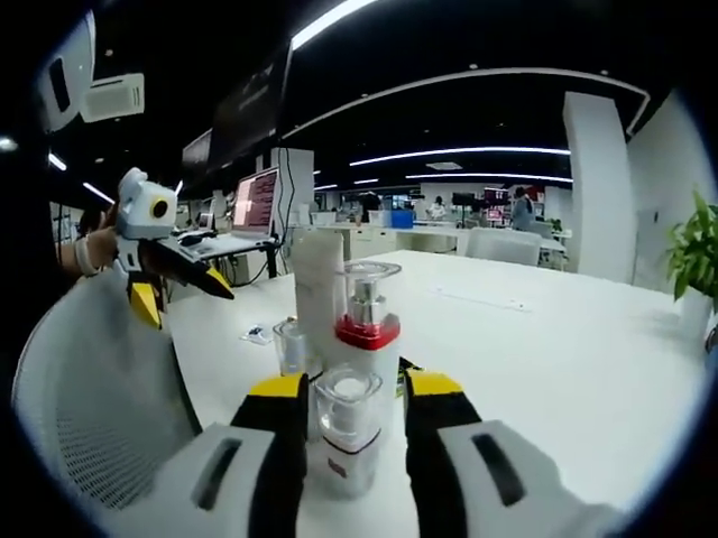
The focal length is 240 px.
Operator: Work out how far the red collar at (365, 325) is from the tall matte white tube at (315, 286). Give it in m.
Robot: Roughly 0.050 m in a straight line.
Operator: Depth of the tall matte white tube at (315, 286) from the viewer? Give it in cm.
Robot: I'd estimate 17.2 cm.
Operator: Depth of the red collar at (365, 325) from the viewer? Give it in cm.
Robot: About 14.3 cm from the camera.
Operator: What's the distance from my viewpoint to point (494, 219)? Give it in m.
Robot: Depth: 3.966 m.
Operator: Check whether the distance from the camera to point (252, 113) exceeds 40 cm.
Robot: Yep
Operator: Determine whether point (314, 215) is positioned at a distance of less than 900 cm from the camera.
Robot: Yep
